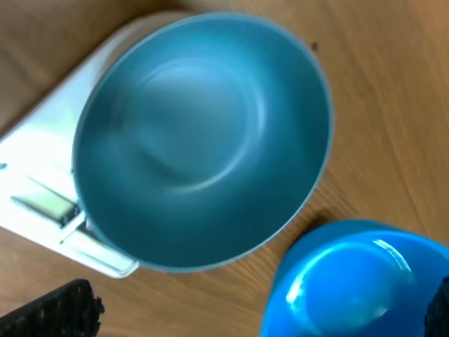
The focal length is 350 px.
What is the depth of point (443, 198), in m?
0.618
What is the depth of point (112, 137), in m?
0.229
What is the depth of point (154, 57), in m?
0.220
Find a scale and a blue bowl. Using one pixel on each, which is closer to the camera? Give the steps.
Scale: pixel (14, 187), depth ≈ 23.7 cm
Blue bowl: pixel (204, 133), depth ≈ 27.2 cm
Compare the depths: 23.7 < 27.2
Closer to the camera: scale
